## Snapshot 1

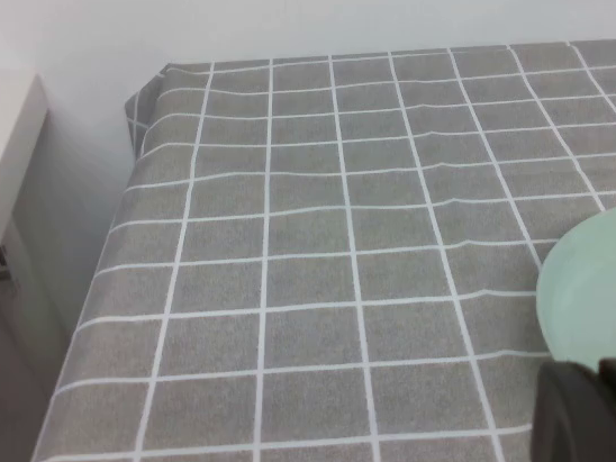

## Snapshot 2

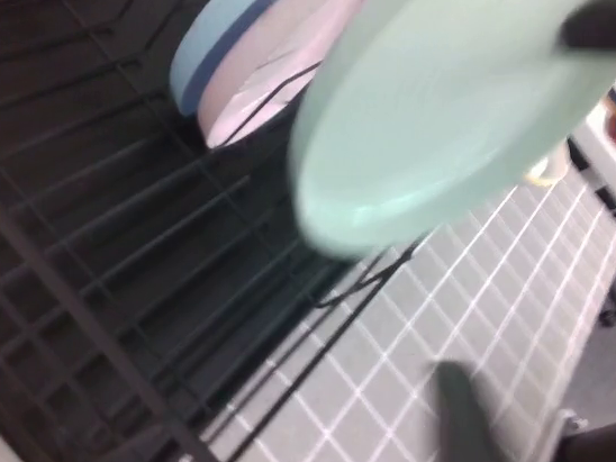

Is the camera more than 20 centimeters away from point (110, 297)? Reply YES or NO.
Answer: YES
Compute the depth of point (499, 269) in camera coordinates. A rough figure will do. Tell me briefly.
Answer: Looks like 67 centimeters.
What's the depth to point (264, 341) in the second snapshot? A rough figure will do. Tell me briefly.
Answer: Point (264, 341) in the second snapshot sits about 47 centimeters away.
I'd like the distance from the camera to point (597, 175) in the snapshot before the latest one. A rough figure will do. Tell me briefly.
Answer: Roughly 41 centimeters from the viewpoint.
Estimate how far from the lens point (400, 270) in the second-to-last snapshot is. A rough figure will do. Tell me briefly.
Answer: It's 35 centimeters away.
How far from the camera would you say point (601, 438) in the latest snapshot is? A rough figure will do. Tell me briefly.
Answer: Approximately 57 centimeters.
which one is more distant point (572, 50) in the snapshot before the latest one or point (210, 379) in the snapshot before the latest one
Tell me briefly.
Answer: It's point (572, 50) in the snapshot before the latest one.
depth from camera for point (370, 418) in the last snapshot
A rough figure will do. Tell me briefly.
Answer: It's roughly 50 centimeters from the lens.
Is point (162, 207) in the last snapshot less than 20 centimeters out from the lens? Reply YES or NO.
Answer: NO
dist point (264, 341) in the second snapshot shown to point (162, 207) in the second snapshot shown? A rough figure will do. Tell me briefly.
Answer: They're about 11 centimeters apart.
